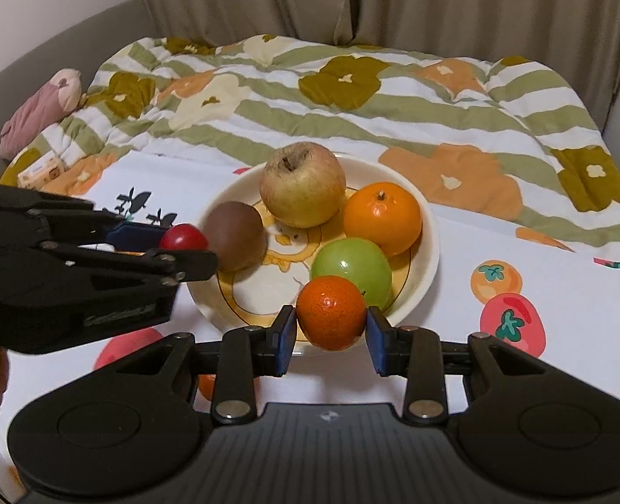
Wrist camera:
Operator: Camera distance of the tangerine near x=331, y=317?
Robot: Approximately 5.2 in.
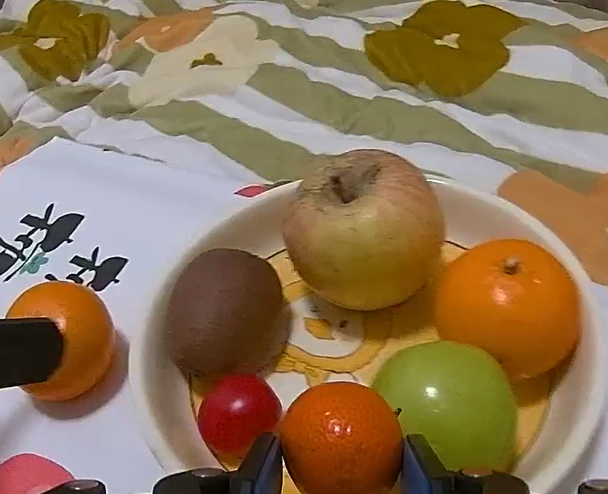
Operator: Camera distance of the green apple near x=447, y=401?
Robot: Approximately 6.9 in.
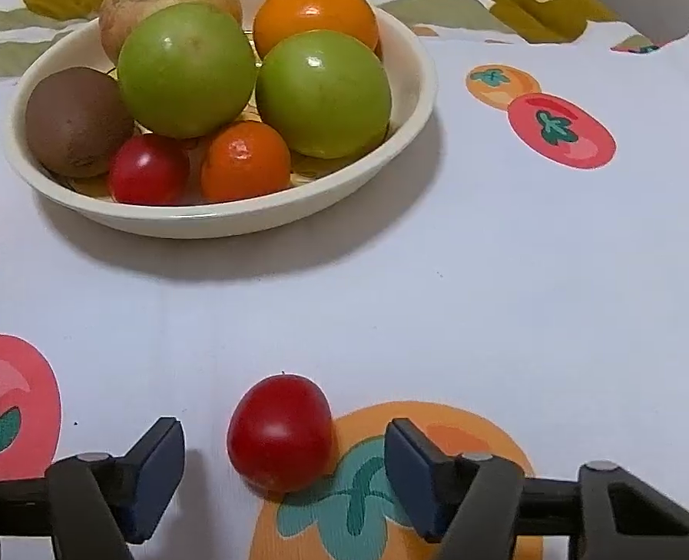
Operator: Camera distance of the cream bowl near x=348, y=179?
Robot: Approximately 7.8 in.
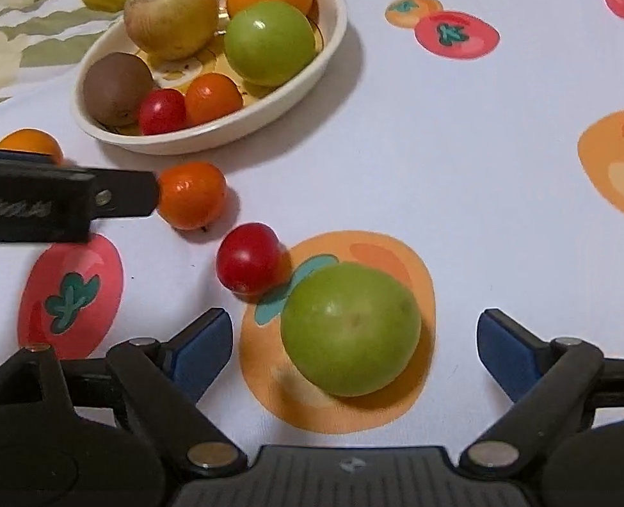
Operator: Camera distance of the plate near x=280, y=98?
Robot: Approximately 9.6 in.
